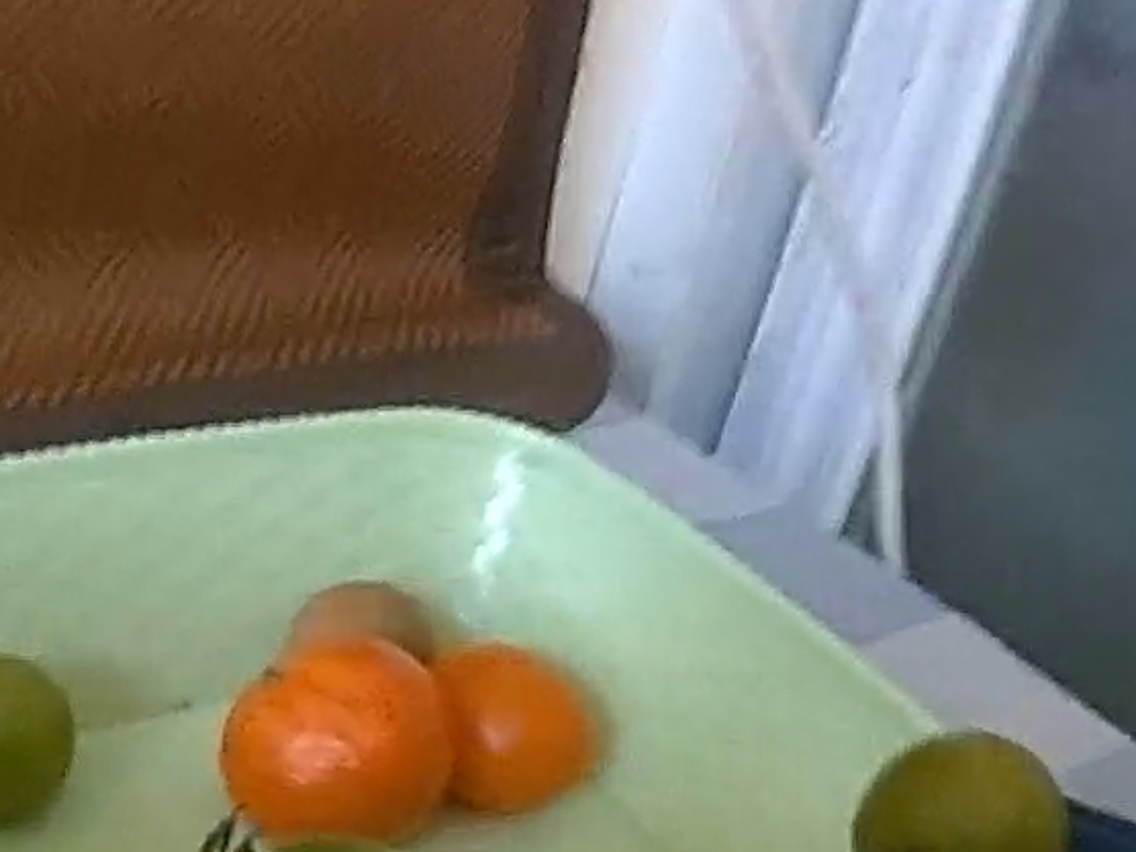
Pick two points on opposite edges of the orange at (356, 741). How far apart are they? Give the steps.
Real size ≈ 3.8 cm
Opposite edges: (221, 741), (450, 741)
Apparent size = 450 - 221 = 229 px
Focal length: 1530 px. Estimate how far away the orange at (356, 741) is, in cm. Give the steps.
Distance from the camera = focal length · real size / apparent size = 1530 · 3.8 / 229 = 25.4 cm
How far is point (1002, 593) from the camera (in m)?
0.487
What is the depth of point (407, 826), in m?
0.255
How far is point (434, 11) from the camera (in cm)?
44.3
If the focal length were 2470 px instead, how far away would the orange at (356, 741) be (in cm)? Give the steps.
Distance from the camera = focal length · real size / apparent size = 2470 · 3.8 / 229 = 41.0 cm
